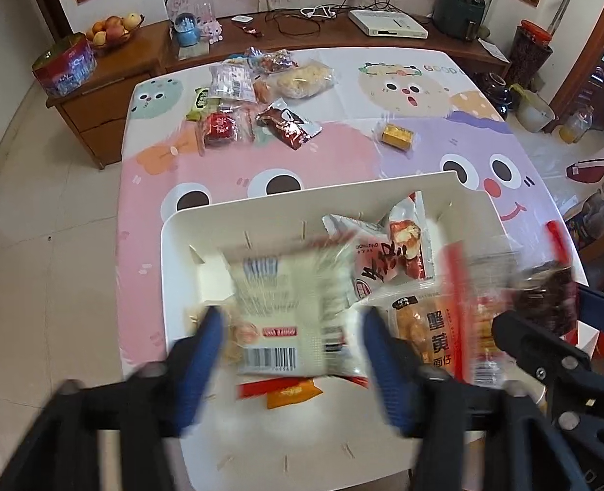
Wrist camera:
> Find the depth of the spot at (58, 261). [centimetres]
96.3 centimetres
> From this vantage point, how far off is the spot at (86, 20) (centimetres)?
75.4 centimetres
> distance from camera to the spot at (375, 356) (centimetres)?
8.8 centimetres
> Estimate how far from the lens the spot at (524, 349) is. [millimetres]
90 millimetres
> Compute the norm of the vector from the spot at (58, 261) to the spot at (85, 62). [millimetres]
817 millimetres
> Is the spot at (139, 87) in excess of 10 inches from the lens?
yep
